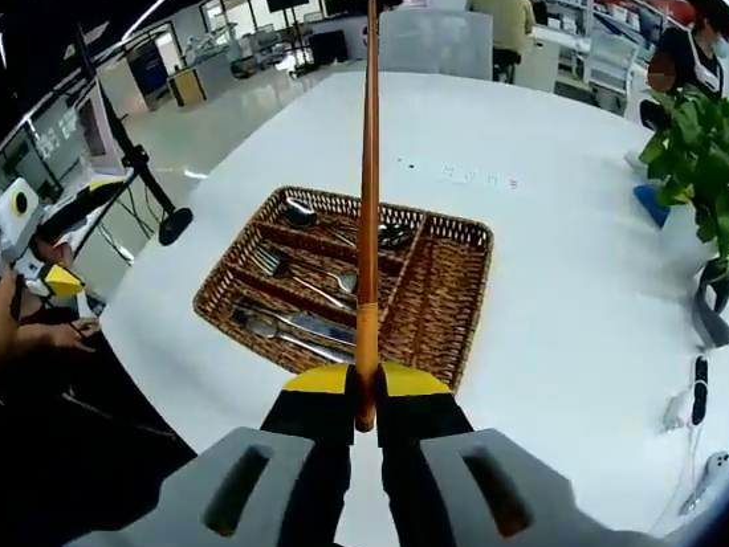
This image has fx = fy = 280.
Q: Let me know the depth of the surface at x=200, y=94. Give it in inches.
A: 135.5 in
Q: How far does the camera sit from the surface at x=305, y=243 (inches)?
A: 15.8 in
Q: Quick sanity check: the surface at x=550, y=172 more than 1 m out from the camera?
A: No
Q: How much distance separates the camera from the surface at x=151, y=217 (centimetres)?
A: 199.9 cm
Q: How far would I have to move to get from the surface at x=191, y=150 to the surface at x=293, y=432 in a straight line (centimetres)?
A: 358.0 cm
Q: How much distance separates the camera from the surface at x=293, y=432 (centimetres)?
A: 6.9 cm
